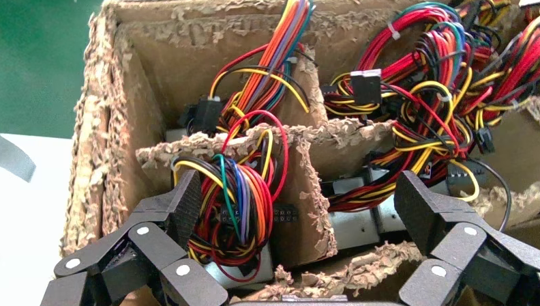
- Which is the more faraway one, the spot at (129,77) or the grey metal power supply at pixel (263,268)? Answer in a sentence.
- As for the spot at (129,77) and the grey metal power supply at pixel (263,268), the farther away is the grey metal power supply at pixel (263,268).
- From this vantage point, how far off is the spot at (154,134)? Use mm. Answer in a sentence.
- The spot at (154,134) appears at a camera distance of 246 millimetres.
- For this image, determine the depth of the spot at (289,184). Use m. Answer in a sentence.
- The depth of the spot at (289,184) is 0.200 metres.
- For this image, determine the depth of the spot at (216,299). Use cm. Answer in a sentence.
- From the lens, the spot at (216,299) is about 7.0 centimetres away.
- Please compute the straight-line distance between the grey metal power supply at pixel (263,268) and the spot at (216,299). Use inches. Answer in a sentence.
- The spot at (216,299) lies at a distance from the grey metal power supply at pixel (263,268) of about 7.0 inches.
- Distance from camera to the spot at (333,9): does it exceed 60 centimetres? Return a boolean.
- False
